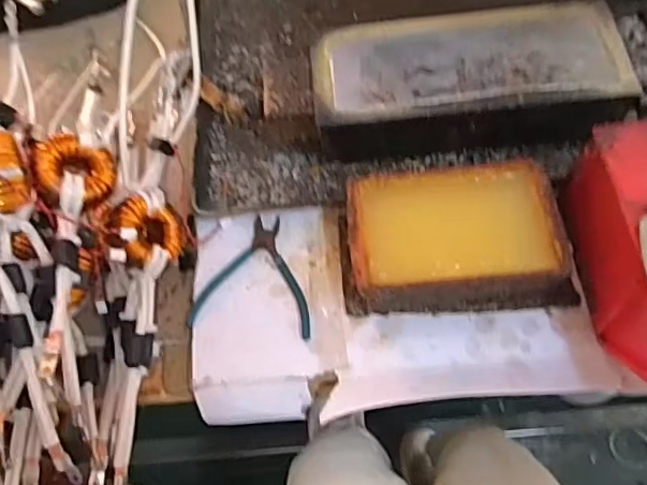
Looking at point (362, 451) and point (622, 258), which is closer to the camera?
point (622, 258)

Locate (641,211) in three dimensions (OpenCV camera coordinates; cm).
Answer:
(27.1, -2.6, 50.0)

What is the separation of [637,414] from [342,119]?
89.8 centimetres

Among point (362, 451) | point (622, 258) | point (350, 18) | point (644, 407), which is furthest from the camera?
point (644, 407)

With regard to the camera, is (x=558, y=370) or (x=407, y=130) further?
(x=407, y=130)

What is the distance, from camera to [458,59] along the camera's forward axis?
0.649 m

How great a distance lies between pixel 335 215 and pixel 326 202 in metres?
0.020

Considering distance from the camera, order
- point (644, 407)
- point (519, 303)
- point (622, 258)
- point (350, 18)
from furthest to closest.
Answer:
point (644, 407)
point (350, 18)
point (519, 303)
point (622, 258)

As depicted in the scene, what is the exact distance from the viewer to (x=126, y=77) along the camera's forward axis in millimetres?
646

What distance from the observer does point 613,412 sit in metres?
1.144

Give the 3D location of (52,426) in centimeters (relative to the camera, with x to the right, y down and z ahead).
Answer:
(-24.2, 16.4, 53.8)

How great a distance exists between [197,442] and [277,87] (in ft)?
2.378

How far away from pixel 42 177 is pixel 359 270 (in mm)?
321

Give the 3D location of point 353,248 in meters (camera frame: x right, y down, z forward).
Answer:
(0.029, 0.006, 0.572)

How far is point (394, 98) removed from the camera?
63.4 cm

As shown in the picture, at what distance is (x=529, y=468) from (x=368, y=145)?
0.391 m

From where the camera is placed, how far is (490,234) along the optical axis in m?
0.570

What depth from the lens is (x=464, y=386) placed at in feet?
1.794

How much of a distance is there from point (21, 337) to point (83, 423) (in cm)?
10.3

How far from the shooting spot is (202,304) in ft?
2.064

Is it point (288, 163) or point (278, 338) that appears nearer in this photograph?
point (278, 338)

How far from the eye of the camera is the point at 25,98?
2.516 ft

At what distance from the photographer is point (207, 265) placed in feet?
2.145
